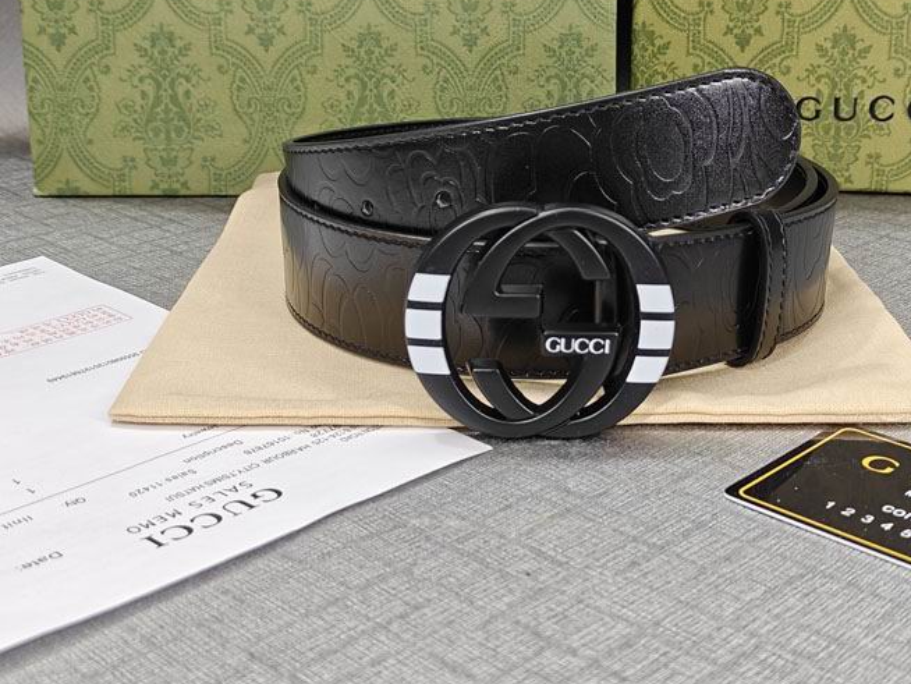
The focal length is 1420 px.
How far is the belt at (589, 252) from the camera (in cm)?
42.3
